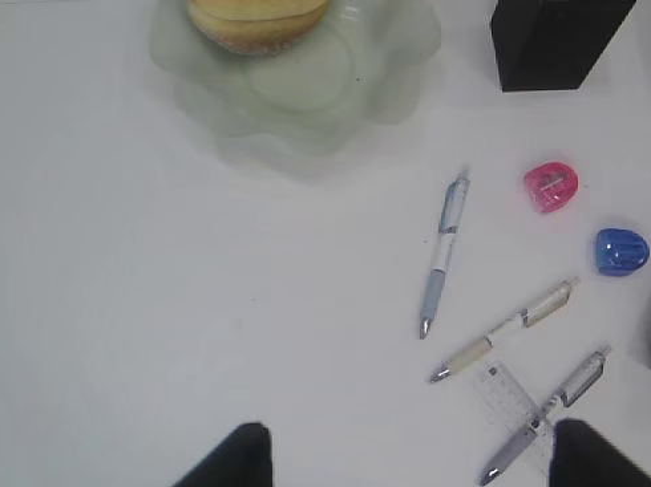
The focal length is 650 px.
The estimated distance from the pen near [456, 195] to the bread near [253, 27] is 19.9 centimeters.
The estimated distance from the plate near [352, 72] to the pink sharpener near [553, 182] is 19.0 centimeters.
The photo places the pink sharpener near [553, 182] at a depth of 53.1 centimeters.
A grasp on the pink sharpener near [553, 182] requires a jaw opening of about 4.0 centimeters.
